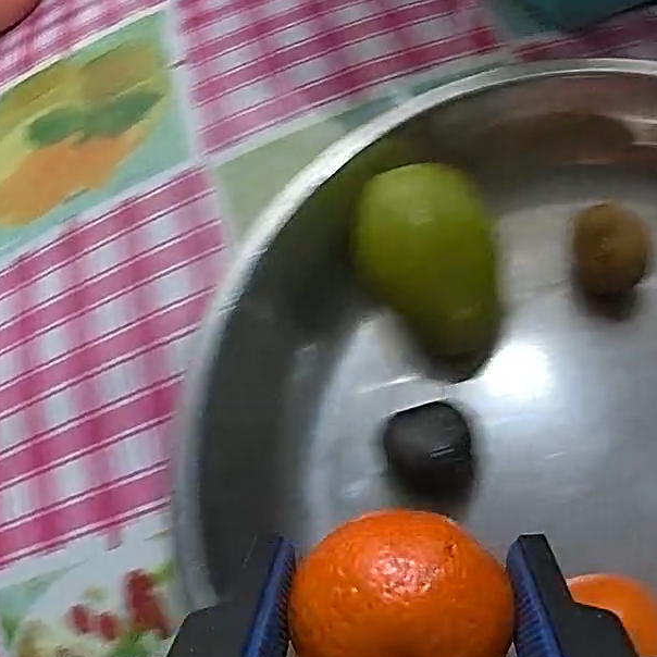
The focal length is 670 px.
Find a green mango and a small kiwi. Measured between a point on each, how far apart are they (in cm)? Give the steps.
Green mango: at (428, 256), depth ≈ 17.0 cm
Small kiwi: at (610, 248), depth ≈ 17.4 cm
Gap across the image ≈ 5.1 cm
Depth gap = 17.4 - 17.0 = 0.4 cm
Distance = sqrt(gap across the image^2 + depth gap^2) = sqrt(5.1^2 + 0.4^2) = 5.1 cm
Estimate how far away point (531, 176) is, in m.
0.20
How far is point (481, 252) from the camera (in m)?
0.17
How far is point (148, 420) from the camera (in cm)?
20.5
